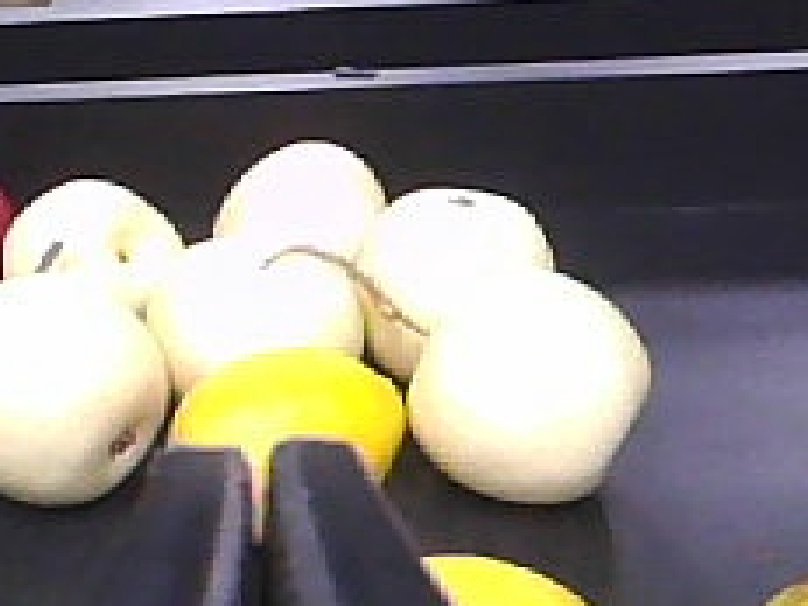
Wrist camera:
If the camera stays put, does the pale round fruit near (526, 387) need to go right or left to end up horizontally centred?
Left
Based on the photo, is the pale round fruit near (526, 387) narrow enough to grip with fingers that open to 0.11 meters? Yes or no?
Yes
